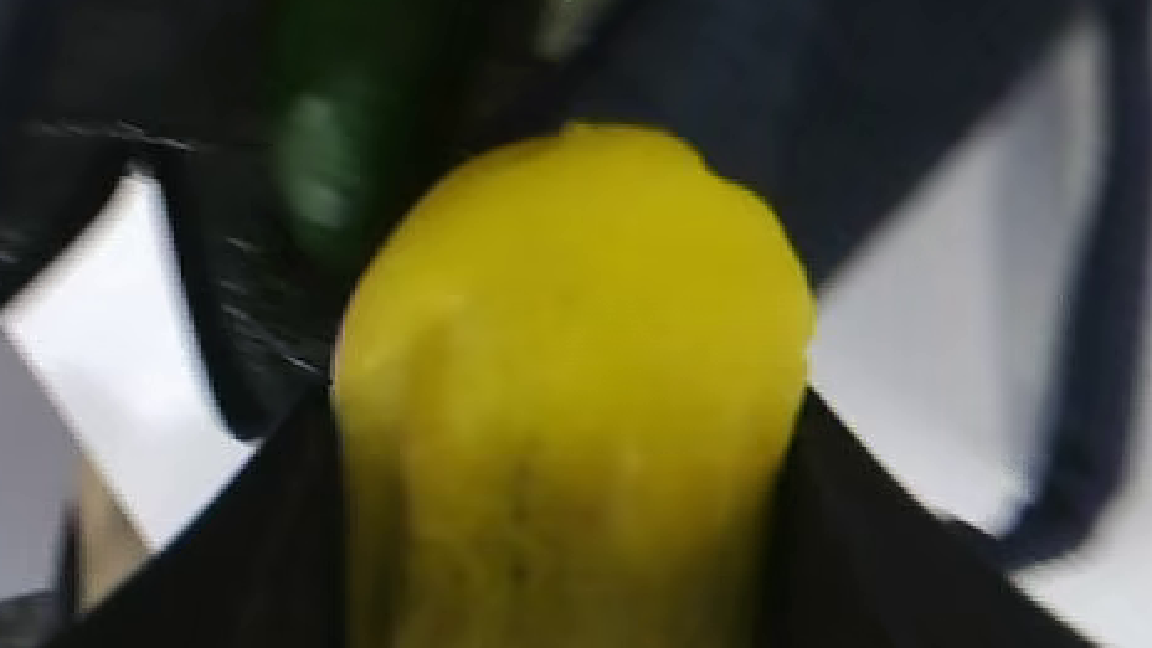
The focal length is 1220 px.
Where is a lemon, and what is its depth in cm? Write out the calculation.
Pixel: (572, 348)
Edge pixels: (340, 426), (766, 512)
Apparent span = √((766 - 340)² + (512 - 426)²) = 435 px
Physical span ≈ 3.7 cm
Distance = focal length × physical span / apparent span = 1220 × 3.7 / 435 = 10.4 cm
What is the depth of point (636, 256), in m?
0.107
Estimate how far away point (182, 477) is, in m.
0.405
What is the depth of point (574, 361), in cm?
10.3
